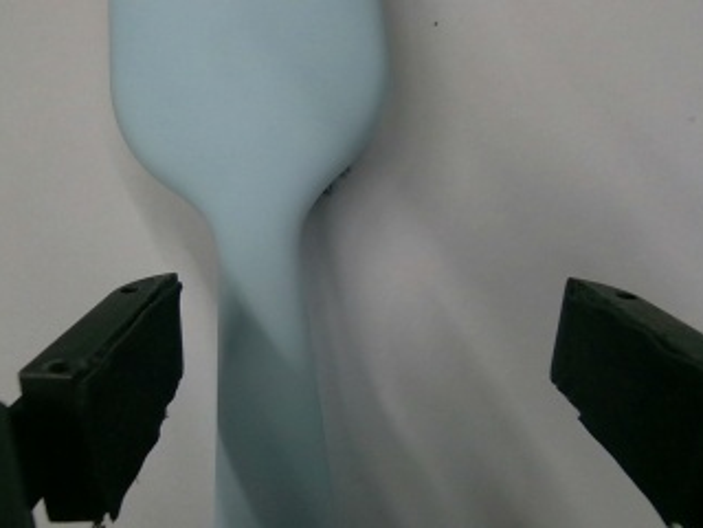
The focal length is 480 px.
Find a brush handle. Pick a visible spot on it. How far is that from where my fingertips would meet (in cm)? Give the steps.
Where the fingertips would meet: at (357, 291), depth: about 11.2 cm
Brush handle: at (273, 476), depth: about 10.6 cm
Forward = object depth - fingertip depth = 10.6 - 11.2 = -0.6 cm
Right of the fingertips: about -1.9 cm
Down from the fingertips: about 4.1 cm
Distance = sqrt(forward^2 + right^2 + down^2) = sqrt((-0.6)^2 + (-1.9)^2 + 4.1^2) = 4.6 cm
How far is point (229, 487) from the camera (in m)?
0.11
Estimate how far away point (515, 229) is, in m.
0.14
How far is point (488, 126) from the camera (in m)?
0.14
